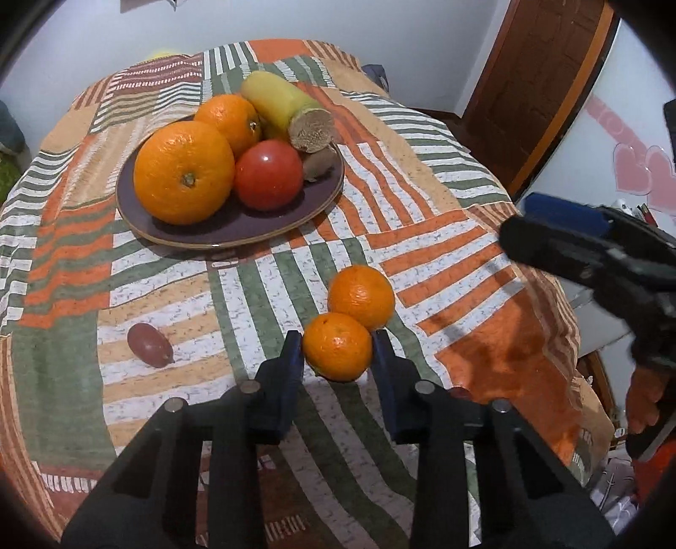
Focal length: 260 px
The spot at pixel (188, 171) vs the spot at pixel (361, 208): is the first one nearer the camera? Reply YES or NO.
YES
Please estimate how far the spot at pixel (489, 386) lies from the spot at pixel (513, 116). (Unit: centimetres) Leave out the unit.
202.4
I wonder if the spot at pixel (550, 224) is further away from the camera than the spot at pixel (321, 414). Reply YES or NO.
NO
